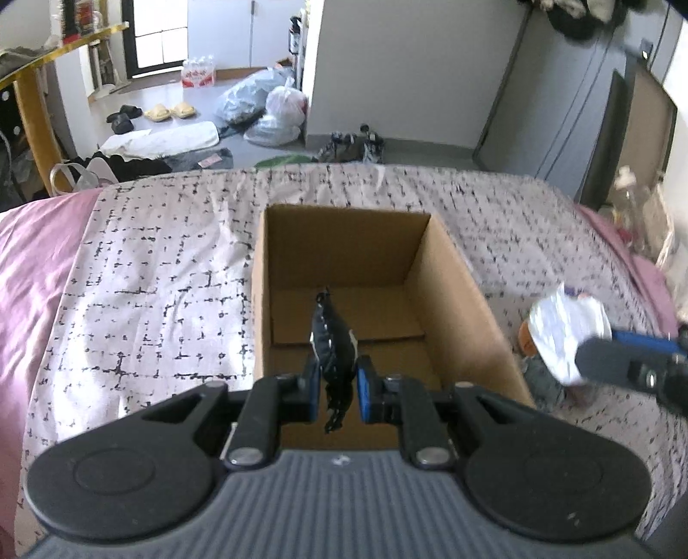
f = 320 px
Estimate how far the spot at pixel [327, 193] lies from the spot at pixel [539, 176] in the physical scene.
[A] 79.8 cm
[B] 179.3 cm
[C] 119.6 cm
[C]
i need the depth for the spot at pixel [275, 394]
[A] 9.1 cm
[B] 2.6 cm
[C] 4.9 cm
[A]
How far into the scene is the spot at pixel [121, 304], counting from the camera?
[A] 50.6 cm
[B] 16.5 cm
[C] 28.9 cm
[C]
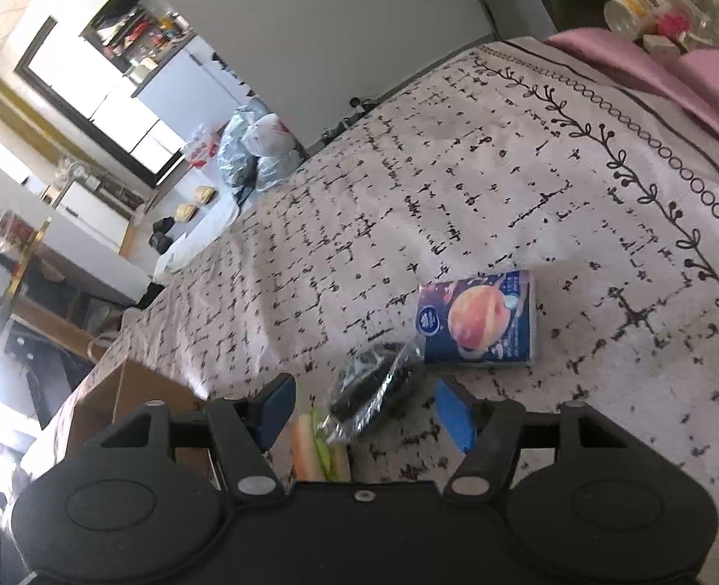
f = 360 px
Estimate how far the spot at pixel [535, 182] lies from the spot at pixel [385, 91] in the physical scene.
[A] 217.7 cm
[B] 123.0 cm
[B]
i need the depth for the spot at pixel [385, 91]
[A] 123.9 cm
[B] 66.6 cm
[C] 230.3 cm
[A]
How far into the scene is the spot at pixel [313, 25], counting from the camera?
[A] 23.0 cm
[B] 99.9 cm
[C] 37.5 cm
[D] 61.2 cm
[B]
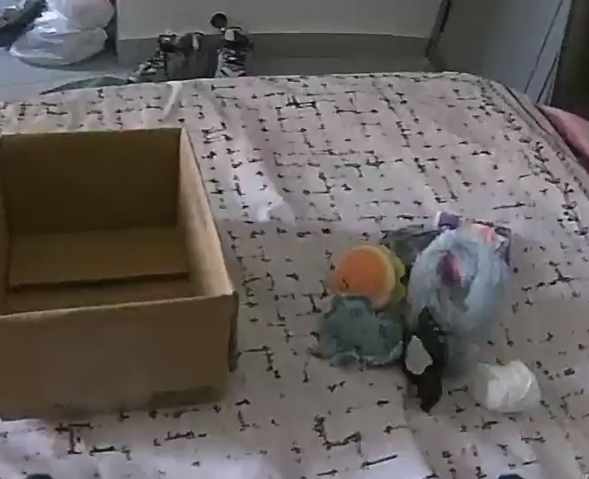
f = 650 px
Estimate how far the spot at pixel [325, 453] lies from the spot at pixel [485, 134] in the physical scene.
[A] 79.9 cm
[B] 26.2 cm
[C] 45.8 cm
[C]
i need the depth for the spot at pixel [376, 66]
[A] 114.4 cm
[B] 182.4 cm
[B]
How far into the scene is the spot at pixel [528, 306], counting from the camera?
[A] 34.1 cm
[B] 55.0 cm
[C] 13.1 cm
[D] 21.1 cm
[B]
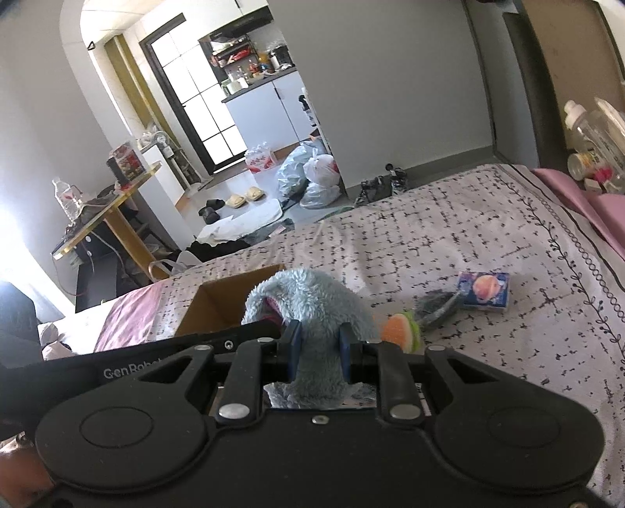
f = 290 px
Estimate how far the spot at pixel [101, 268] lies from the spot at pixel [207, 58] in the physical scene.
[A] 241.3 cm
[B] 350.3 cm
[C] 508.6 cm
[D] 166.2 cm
[A]
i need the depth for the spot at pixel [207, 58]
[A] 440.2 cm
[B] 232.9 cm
[B]
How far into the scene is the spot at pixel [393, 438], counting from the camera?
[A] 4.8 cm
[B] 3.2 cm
[A]
